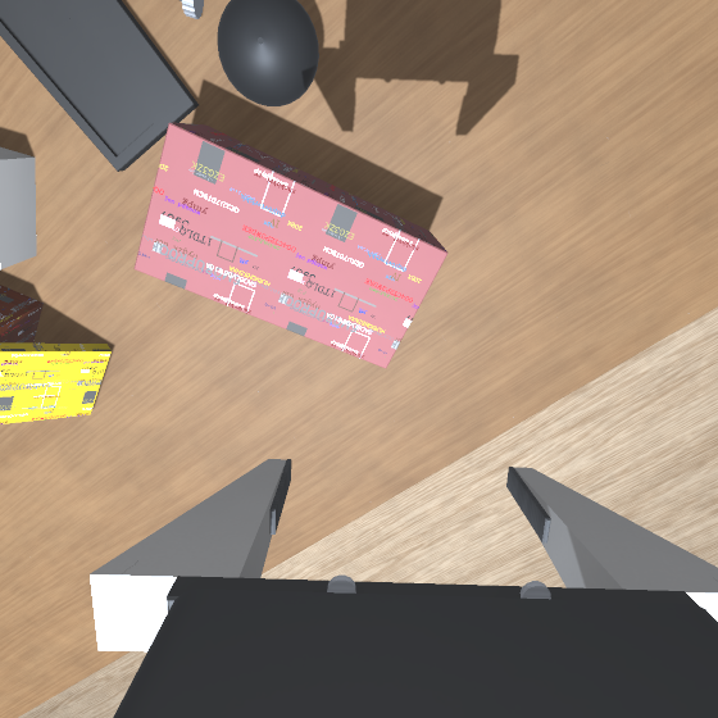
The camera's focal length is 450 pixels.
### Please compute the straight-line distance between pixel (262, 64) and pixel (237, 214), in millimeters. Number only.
91

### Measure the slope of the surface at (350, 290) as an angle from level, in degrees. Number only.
0

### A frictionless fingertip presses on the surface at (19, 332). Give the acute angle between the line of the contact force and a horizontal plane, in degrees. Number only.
0

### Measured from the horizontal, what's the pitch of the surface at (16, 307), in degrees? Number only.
90

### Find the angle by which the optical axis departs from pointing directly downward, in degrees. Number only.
26

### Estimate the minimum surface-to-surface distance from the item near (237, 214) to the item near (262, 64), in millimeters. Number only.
31

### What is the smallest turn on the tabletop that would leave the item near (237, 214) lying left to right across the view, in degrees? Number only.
24

